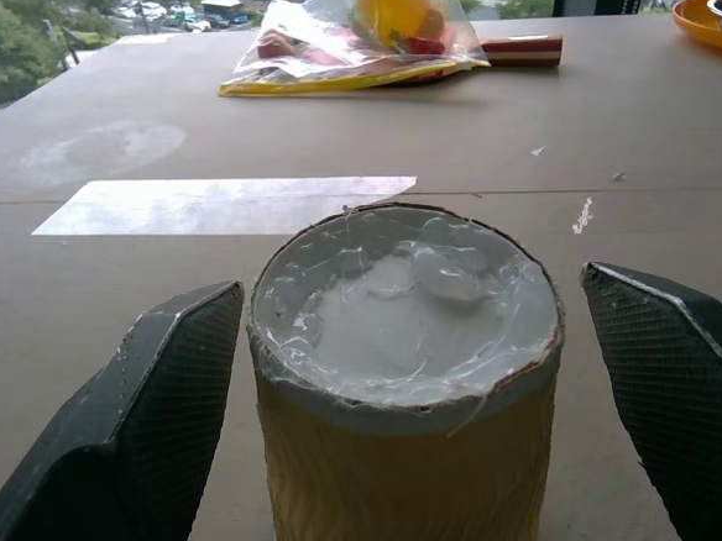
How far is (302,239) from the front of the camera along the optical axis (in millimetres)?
96

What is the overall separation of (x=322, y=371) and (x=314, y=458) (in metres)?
0.01

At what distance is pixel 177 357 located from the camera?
0.233 feet

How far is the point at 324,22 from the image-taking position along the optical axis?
0.50m

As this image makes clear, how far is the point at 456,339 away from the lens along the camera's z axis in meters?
0.08

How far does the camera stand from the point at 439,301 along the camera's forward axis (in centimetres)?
8.3

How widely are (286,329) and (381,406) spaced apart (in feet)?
0.07

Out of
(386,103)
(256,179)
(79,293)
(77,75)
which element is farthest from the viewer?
(77,75)

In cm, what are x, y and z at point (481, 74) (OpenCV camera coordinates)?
(11.4, -18.6, 45.6)

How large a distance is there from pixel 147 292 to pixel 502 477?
19.7 cm

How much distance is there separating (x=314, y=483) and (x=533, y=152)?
289mm

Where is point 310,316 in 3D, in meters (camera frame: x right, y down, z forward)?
(-0.008, 0.008, 0.083)

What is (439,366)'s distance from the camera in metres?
0.07

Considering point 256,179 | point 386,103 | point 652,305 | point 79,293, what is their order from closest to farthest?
point 652,305
point 79,293
point 256,179
point 386,103

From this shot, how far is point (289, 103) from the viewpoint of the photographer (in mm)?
433

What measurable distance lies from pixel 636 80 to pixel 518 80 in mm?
99

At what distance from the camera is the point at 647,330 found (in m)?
0.08

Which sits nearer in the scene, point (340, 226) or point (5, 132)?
point (340, 226)

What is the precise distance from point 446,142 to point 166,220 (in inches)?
7.60

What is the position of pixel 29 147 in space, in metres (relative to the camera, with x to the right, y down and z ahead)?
(-0.267, -0.099, 0.392)

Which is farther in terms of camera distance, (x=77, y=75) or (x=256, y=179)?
(x=77, y=75)

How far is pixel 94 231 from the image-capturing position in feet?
0.93

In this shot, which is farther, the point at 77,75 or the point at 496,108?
the point at 77,75
